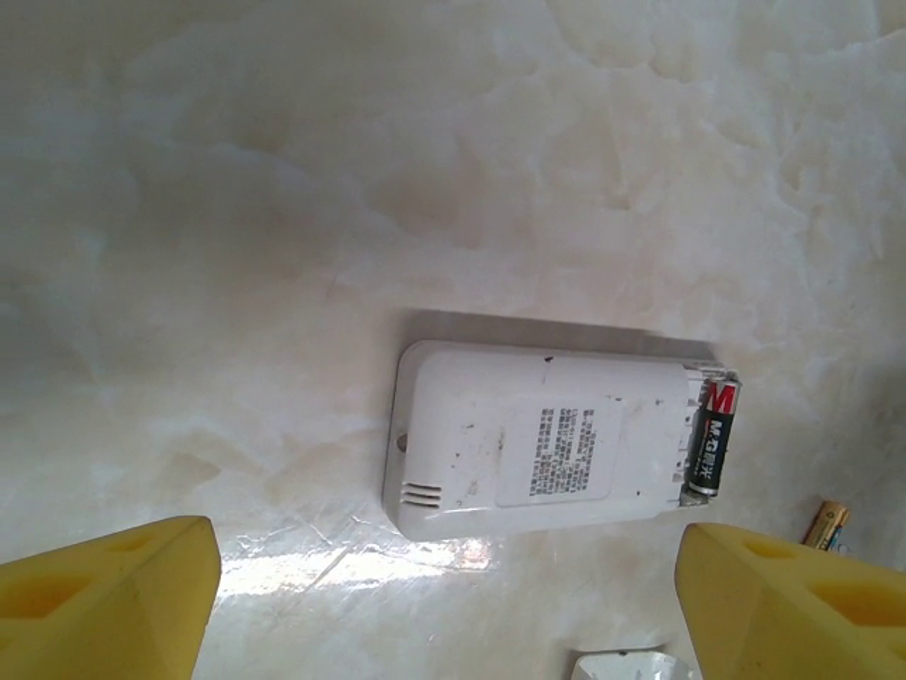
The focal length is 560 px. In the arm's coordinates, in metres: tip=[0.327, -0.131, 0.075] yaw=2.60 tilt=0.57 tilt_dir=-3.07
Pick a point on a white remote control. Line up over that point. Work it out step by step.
White remote control: pixel (545, 444)
Going straight down, the gripper lands at: (338, 444)
Offset right in the image ~ 0.053 m
Offset up in the image ~ -0.002 m
Image right, in the arm's axes = (cos(yaw), sin(yaw)) = (cos(2.60), sin(2.60)) = (-0.857, 0.516)
Image up, in the arm's axes = (-sin(yaw), cos(yaw)) = (-0.516, -0.857)
Move = offset right * image right + offset up * image up = 0.053 * (-0.857, 0.516) + (-0.002) * (-0.516, -0.857) = (-0.044, 0.029) m
New position = tip + move = (0.327, -0.131) + (-0.044, 0.029) = (0.283, -0.102) m
Length of the move = sqrt((-0.044)**2 + 0.029**2) = 0.053 m
Lined up already (within 0.02 m)? 0.053 >= 0.02, so no
